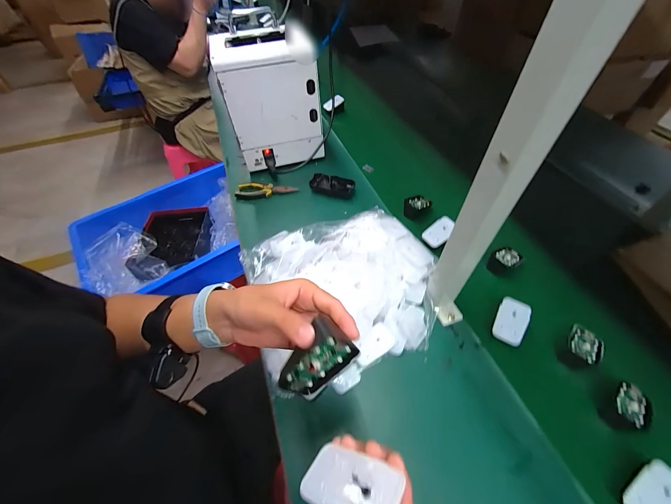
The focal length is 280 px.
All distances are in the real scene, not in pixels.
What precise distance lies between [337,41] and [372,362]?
5.981 ft

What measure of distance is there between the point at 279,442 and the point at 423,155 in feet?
3.10

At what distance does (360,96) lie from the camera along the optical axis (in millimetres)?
1068

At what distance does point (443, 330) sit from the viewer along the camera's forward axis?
18.94 inches

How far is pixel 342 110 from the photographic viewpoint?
100.4 cm

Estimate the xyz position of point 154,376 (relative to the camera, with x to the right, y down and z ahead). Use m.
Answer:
(-0.195, 0.134, 0.304)

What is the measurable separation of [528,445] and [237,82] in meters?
0.81

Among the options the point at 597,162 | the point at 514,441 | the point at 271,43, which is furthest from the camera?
the point at 597,162

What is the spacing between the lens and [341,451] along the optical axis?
0.722 ft

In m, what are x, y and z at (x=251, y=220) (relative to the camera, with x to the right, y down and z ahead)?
(-0.214, -0.081, 0.716)

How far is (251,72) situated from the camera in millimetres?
592

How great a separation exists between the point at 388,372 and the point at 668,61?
1.78 metres

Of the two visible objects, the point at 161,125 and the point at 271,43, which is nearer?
the point at 271,43

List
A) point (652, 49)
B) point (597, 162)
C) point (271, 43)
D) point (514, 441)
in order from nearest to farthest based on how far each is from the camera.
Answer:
point (514, 441)
point (271, 43)
point (597, 162)
point (652, 49)

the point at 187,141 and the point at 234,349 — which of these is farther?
the point at 187,141

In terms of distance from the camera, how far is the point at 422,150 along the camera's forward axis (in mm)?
1007

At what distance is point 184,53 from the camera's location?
1.10 m

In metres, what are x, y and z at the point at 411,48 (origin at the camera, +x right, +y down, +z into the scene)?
(0.355, -0.951, 1.320)

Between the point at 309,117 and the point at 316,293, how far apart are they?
559 millimetres

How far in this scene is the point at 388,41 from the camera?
1.46 m

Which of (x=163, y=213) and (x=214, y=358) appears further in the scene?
(x=214, y=358)

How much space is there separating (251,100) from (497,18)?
5.213ft

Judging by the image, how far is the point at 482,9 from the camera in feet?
4.97
